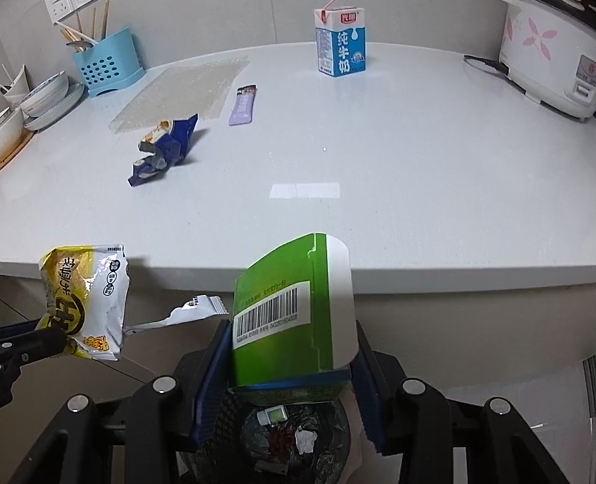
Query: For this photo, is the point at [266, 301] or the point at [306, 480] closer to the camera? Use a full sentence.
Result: Between the point at [306, 480] and the point at [266, 301], the nearer to the camera turns out to be the point at [266, 301].
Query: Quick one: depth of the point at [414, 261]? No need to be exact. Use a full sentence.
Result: The point at [414, 261] has a depth from the camera of 21 cm.
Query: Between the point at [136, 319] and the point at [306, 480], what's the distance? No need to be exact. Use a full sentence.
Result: As the crow flies, the point at [136, 319] to the point at [306, 480] is 41 cm.
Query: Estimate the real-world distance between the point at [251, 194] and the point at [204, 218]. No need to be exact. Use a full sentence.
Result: The point at [251, 194] and the point at [204, 218] are 5 cm apart.
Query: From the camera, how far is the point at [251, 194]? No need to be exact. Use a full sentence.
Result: The point at [251, 194] lies at roughly 26 cm from the camera.
